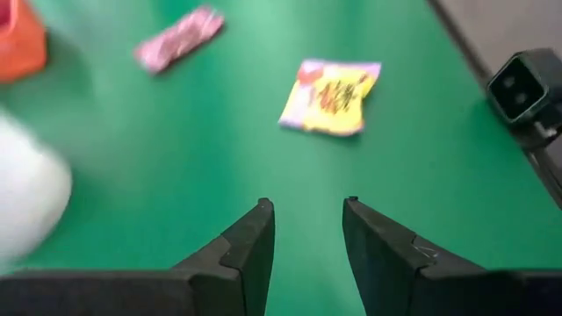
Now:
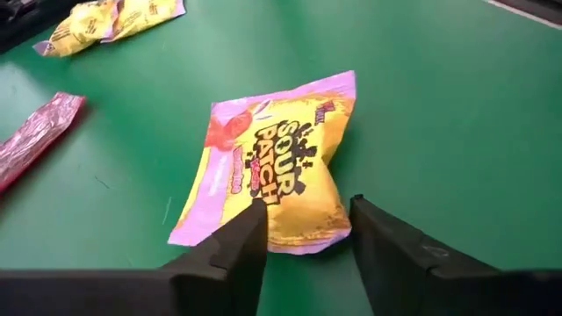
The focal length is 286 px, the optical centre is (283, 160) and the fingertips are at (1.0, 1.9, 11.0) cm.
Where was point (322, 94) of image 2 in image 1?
[362, 71]
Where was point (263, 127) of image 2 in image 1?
[326, 78]
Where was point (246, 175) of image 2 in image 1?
[319, 97]
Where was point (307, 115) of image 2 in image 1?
[353, 79]
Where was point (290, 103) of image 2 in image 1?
[344, 71]
